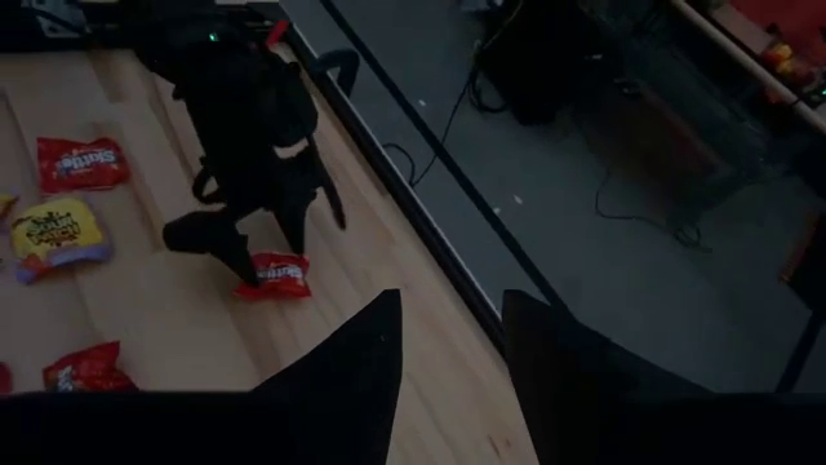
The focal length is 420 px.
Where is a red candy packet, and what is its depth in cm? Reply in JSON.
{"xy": [282, 269], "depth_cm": 48.7}
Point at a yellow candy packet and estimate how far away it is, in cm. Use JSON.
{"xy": [58, 238], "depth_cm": 41.1}
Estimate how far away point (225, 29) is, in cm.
37.1
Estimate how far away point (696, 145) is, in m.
2.48
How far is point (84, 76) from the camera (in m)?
0.54
